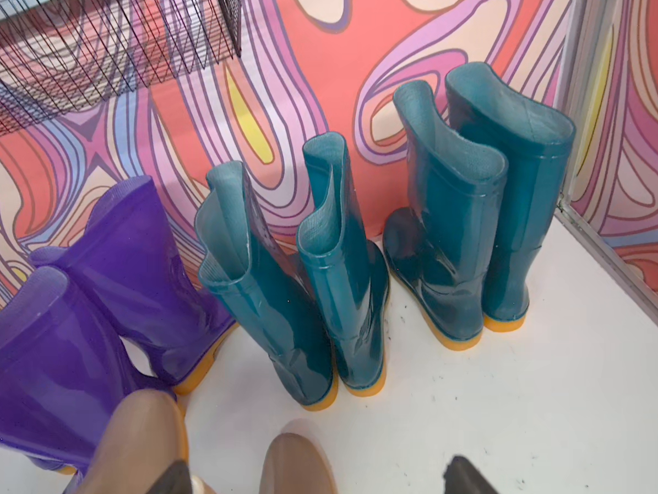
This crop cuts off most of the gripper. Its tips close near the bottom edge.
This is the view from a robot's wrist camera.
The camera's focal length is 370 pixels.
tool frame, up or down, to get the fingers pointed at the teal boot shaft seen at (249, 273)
It's down in the gripper's frame.
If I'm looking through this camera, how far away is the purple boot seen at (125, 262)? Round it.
That's 0.41 m.
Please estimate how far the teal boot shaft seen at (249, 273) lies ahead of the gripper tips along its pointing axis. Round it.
Roughly 0.19 m.
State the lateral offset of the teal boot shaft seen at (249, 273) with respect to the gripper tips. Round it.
My estimate is 0.06 m to the left.
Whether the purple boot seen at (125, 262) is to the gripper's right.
no
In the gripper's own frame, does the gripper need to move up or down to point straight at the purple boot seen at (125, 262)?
Move down.
